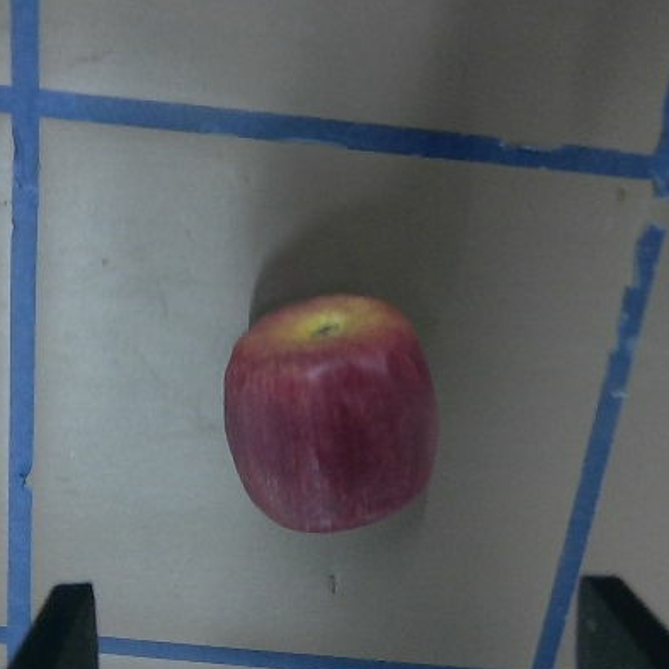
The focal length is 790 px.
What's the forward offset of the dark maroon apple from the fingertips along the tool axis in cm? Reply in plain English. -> 9.3 centimetres from the fingertips.
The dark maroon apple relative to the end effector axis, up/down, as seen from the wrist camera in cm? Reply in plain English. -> The dark maroon apple is 2.5 centimetres up.
